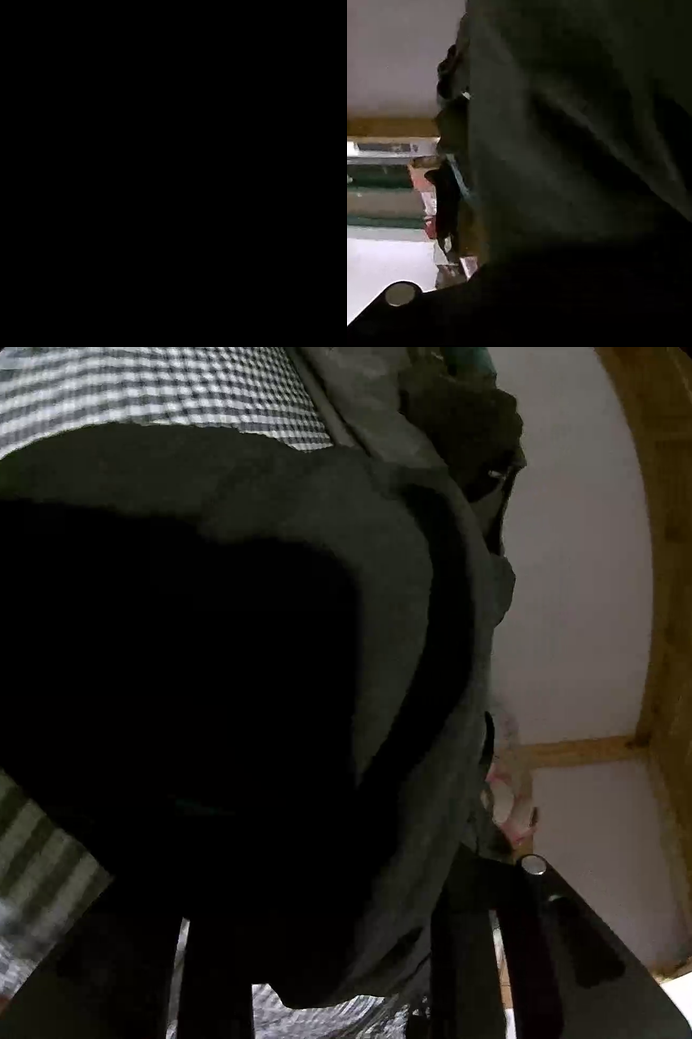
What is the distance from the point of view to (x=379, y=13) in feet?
3.986

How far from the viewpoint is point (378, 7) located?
3.930 ft

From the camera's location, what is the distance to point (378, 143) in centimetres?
162.5

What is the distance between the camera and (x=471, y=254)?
4.279 feet

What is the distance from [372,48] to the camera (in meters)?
1.327

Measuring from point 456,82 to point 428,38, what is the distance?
68.7 centimetres

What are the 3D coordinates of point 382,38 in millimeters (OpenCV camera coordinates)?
(-512, -446, 1295)

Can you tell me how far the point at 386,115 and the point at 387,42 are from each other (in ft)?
1.179

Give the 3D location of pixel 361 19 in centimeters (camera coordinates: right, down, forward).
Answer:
(-58.2, -49.1, 123.1)

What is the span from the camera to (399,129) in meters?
1.596

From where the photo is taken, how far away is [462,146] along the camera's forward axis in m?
0.720

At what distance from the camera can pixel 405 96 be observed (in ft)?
4.974

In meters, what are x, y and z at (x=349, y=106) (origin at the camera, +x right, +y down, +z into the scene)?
(-0.729, -0.239, 1.540)

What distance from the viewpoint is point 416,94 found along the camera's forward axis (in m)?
1.508
